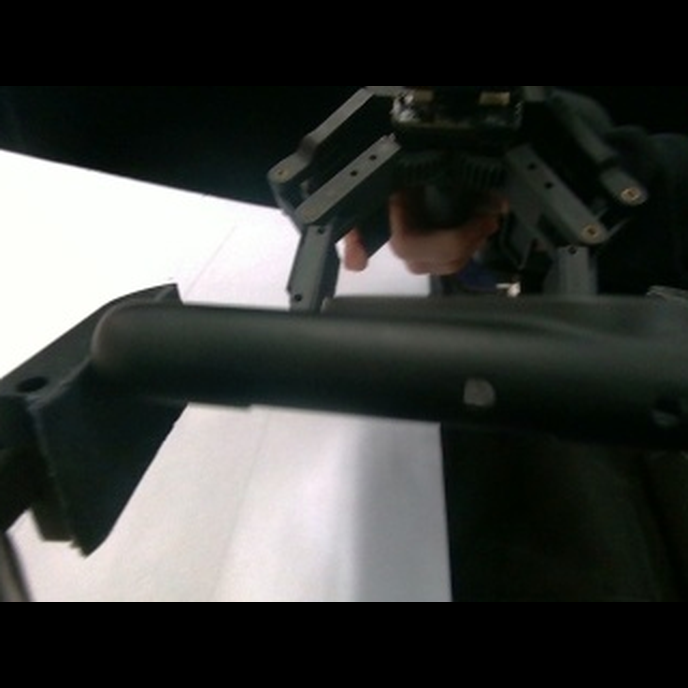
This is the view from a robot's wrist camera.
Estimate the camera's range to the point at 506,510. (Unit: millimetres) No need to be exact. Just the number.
268

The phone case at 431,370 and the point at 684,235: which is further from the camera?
point at 684,235

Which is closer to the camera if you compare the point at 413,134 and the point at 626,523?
point at 413,134

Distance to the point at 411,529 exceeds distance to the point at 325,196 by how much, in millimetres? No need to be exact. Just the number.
76

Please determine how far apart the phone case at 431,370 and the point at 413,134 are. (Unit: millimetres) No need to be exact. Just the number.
143

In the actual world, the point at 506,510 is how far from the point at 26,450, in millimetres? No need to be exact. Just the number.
260

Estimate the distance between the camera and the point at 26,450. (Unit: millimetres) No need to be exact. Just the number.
64

